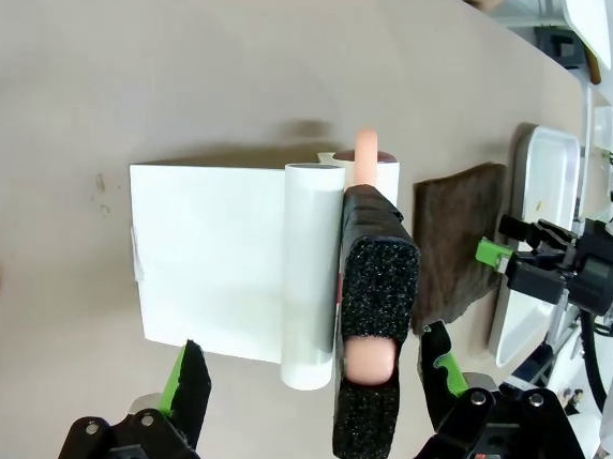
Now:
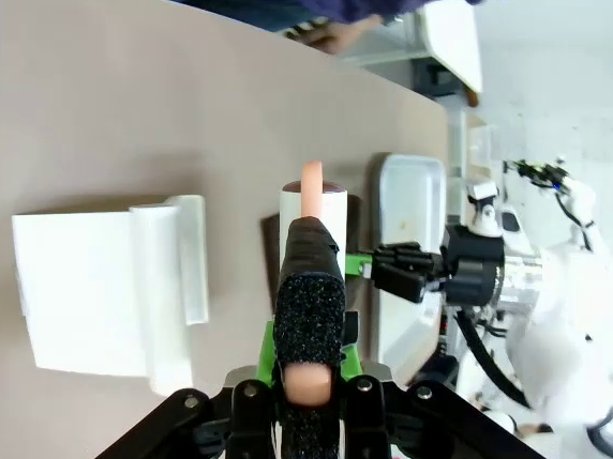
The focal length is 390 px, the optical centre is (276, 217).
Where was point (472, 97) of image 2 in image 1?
[594, 74]
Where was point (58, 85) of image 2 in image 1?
[188, 18]
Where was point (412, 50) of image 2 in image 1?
[544, 18]
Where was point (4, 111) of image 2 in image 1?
[122, 46]
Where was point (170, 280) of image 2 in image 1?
[325, 256]
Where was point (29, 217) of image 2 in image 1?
[150, 168]
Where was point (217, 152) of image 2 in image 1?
[367, 106]
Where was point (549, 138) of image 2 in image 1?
out of view
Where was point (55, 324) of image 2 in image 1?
[172, 293]
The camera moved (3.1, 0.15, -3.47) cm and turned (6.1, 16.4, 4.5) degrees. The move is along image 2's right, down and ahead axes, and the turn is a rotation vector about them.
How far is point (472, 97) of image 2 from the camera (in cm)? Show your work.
Match in image 1: (594, 74)
Lens distortion: too large to triangulate
Estimated depth ≈ 337.5 cm
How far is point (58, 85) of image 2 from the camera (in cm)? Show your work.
Match in image 1: (188, 18)
Lens distortion: too large to triangulate
Estimated depth ≈ 21.9 cm
